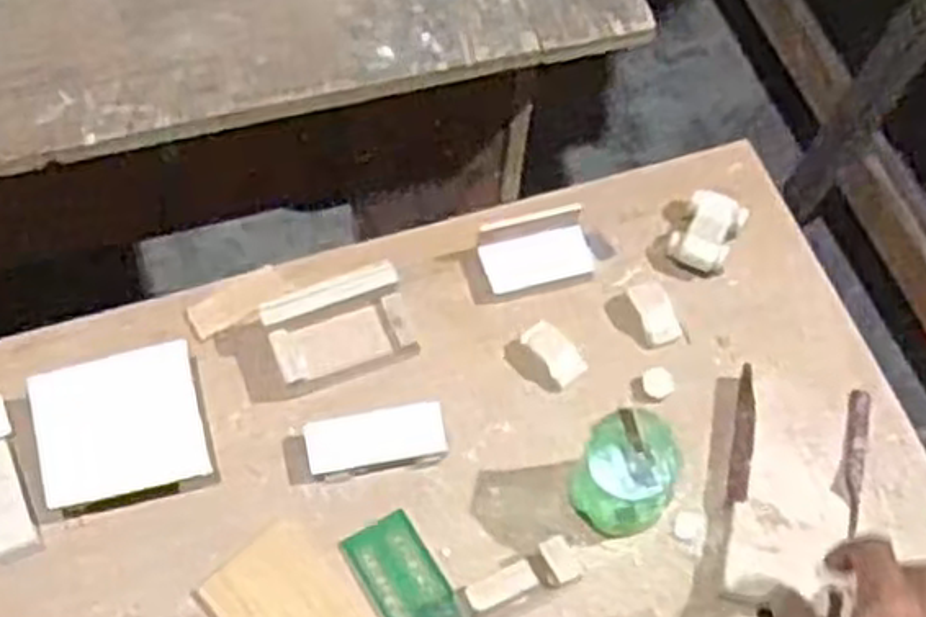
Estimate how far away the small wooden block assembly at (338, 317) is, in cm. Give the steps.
Edge pixels: (270, 348), (403, 303)
Actual size ≈ 9.5 cm
Apparent size = √((403 − 270)² + (348 − 303)²) = 140 px
Focal length ≈ 1080 px
Distance from the camera = focal length × actual size / apparent size = 1080 × 9.5 / 140 = 73.3 cm
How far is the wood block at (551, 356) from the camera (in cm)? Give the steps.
Edge pixels: (531, 325), (577, 380)
Actual size ≈ 4.8 cm
Apparent size = √((577 − 531)² + (380 − 325)²) = 72 px
Distance from the camera = focal length × actual size / apparent size = 1080 × 4.8 / 72 = 72.0 cm
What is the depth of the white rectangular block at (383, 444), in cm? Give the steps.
Edge pixels: (304, 453), (445, 426)
Actual size ≈ 9.3 cm
Apparent size = √((445 − 304)² + (453 − 426)²) = 144 px
Distance from the camera = focal length × actual size / apparent size = 1080 × 9.3 / 144 = 69.8 cm
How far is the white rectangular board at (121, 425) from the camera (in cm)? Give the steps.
Edge pixels: (36, 448), (202, 408)
Actual size ≈ 11.1 cm
Apparent size = √((202 − 36)² + (448 − 408)²) = 171 px
Distance from the camera = focal length × actual size / apparent size = 1080 × 11.1 / 171 = 70.1 cm
